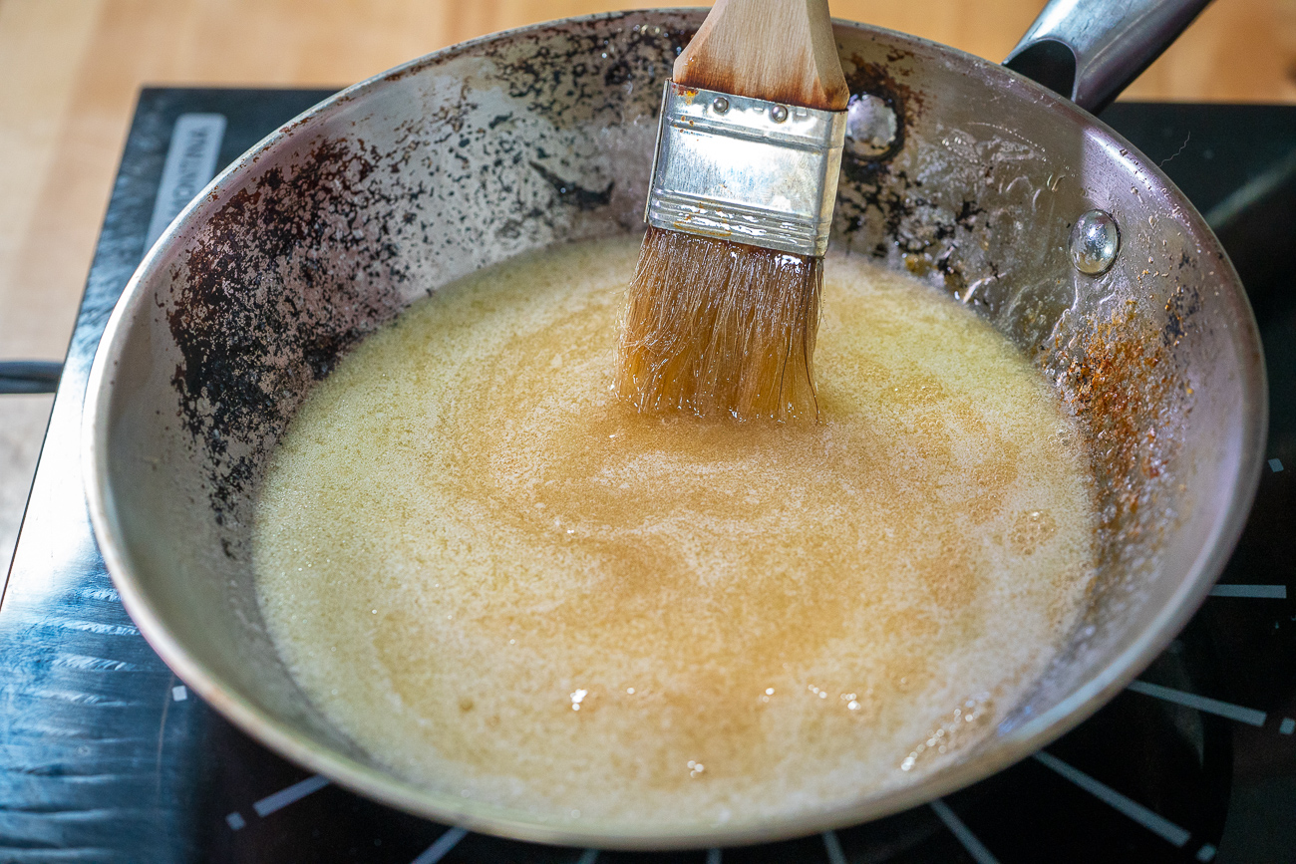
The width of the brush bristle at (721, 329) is 1.5 inches.
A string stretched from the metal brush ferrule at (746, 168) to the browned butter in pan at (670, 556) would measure 3.3 inches.
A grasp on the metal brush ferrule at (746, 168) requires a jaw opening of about 1.5 inches.
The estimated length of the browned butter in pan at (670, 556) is 6.9 inches.
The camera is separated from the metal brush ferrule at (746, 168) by 13.4 inches.
